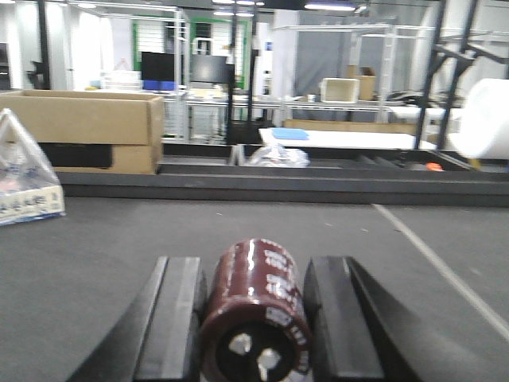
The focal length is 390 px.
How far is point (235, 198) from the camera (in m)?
1.137
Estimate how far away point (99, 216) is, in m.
1.000
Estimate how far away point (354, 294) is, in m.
0.099
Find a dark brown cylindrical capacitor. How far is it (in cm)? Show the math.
Position in the image: (254, 310)
Edges: (205, 310), (303, 310)
Size in pixels = 303 − 205 = 98 px
Real size ≈ 2.5 cm
Distance = focal length × real size ÷ size in pixels = 390 × 2.5 ÷ 98 = 9.9 cm
